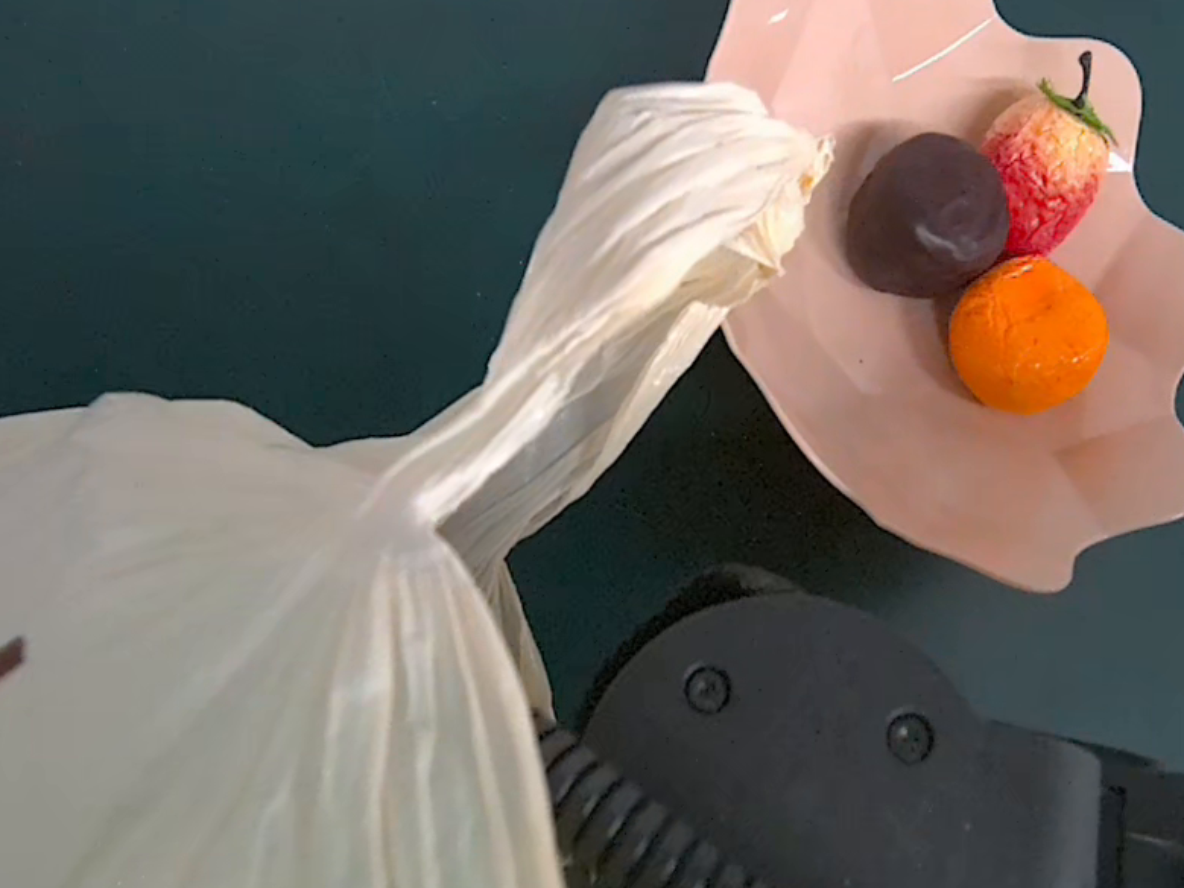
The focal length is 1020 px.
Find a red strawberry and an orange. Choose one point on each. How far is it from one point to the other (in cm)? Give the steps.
Red strawberry: at (1046, 146), depth: about 38.1 cm
Orange: at (1025, 324), depth: about 38.3 cm
Offset across the image: about 6.2 cm
Depth offset = 38.3 - 38.1 = 0.2 cm
Total distance = sqrt(offset across the image^2 + depth offset^2) = sqrt(6.2^2 + 0.2^2) = 6.2 cm
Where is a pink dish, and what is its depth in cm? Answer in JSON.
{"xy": [873, 50], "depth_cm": 41.6}
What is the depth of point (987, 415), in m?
0.410
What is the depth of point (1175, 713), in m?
0.445
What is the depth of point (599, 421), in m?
0.153
